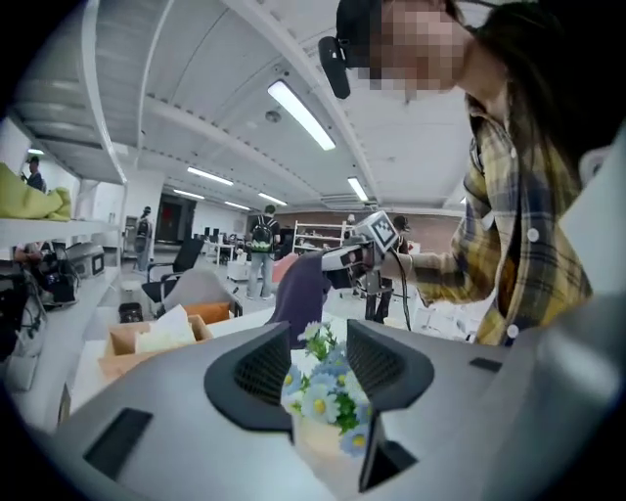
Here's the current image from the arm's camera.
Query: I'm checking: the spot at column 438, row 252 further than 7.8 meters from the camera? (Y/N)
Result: N
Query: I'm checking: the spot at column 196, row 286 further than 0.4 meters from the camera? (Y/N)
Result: Y
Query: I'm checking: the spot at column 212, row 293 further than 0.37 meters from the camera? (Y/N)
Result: Y
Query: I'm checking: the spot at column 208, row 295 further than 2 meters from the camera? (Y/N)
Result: N
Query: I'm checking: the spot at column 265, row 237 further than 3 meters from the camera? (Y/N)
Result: N
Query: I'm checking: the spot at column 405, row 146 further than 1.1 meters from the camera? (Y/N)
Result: Y
